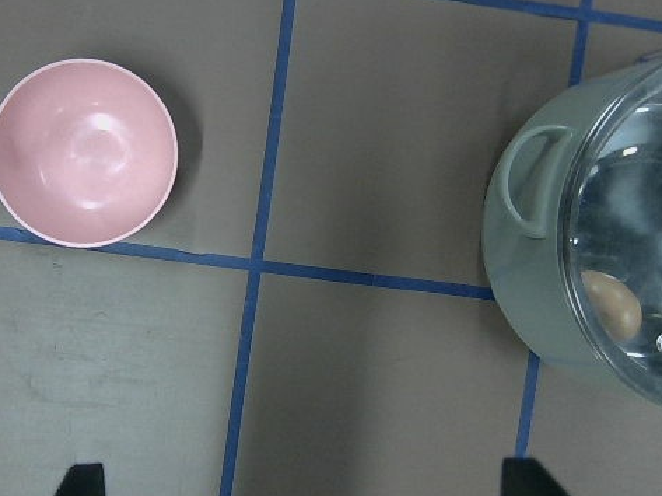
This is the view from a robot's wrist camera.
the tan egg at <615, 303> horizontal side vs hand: right
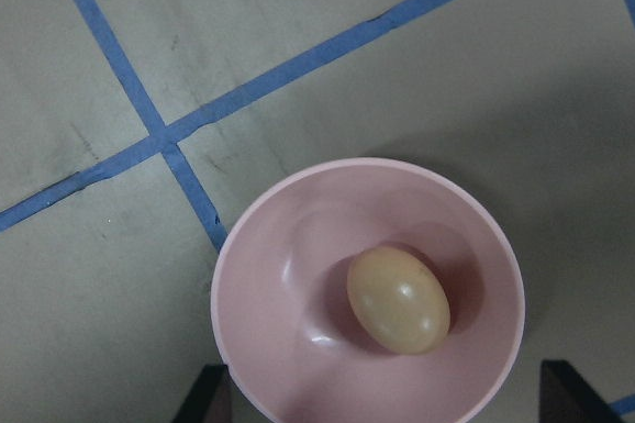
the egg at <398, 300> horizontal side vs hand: right
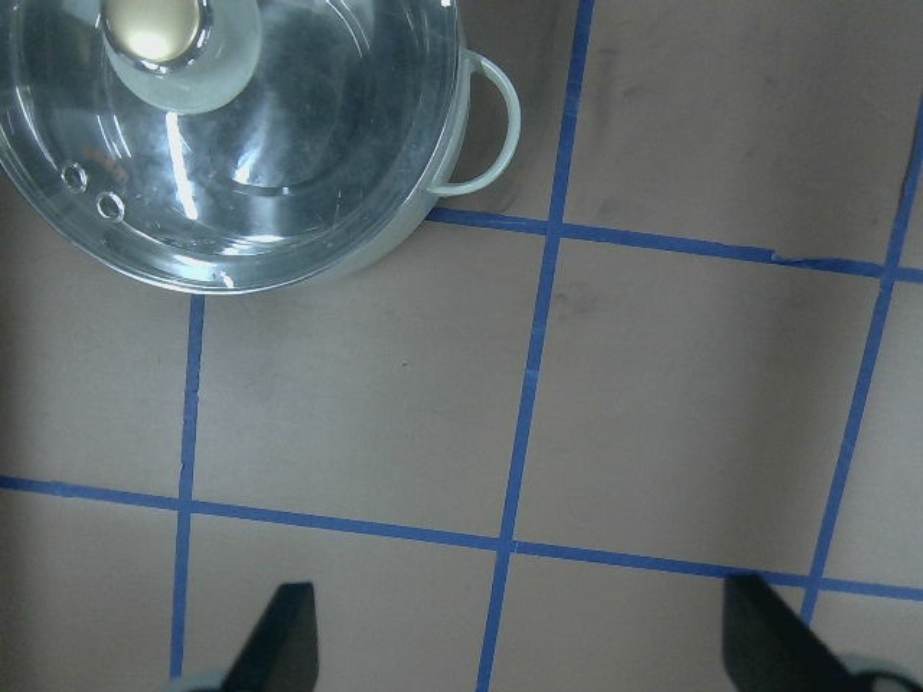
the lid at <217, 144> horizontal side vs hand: left
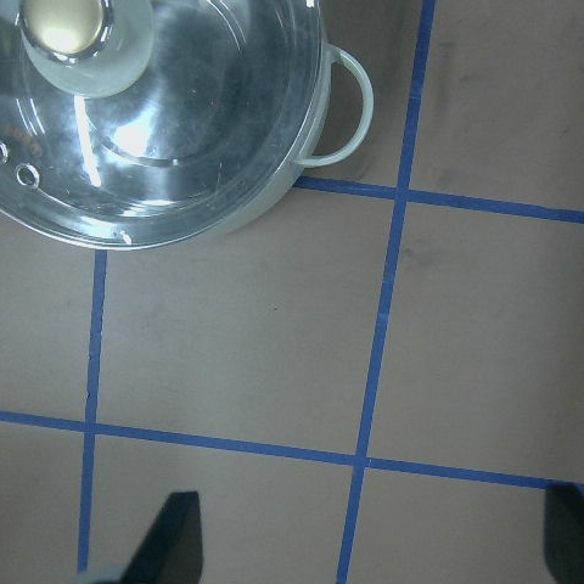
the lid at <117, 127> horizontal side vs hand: left
